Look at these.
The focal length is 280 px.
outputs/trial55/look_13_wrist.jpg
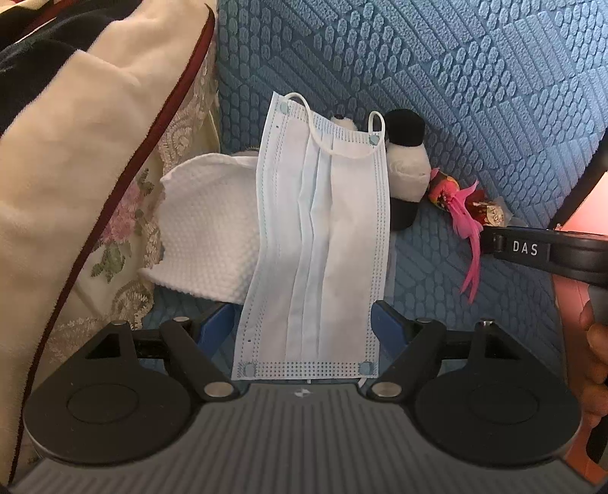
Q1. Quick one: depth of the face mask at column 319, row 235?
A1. 17.5 cm

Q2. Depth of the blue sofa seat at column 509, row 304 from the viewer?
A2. 19.4 cm

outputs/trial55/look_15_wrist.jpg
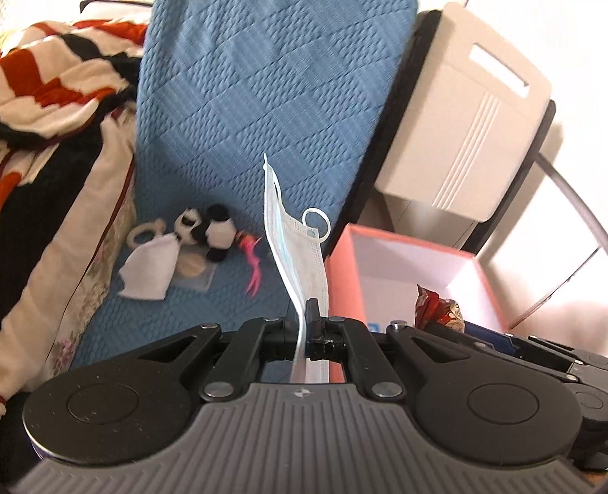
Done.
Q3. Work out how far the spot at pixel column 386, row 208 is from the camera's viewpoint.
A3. 137.2 cm

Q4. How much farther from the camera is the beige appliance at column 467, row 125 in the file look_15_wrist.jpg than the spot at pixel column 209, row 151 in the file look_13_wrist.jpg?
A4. 15.2 cm

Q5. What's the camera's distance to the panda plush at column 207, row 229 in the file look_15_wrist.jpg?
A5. 45.6 cm

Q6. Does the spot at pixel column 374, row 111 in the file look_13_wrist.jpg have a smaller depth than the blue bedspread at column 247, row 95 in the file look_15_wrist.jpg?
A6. Yes

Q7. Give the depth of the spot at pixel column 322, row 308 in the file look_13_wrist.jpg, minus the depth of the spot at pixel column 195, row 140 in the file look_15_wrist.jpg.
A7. -21.5 cm

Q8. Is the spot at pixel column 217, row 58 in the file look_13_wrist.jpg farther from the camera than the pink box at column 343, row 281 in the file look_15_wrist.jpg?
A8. No

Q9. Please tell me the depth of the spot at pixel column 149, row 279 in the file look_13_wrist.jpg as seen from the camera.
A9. 17.2 cm

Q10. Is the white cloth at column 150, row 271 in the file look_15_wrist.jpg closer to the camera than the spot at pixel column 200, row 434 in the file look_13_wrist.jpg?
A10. No

